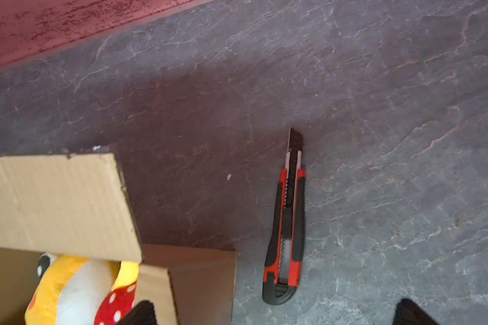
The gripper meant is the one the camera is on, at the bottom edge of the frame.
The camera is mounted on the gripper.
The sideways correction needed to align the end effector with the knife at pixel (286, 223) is two centimetres right.
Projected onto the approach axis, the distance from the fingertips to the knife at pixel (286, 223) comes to seventeen centimetres.
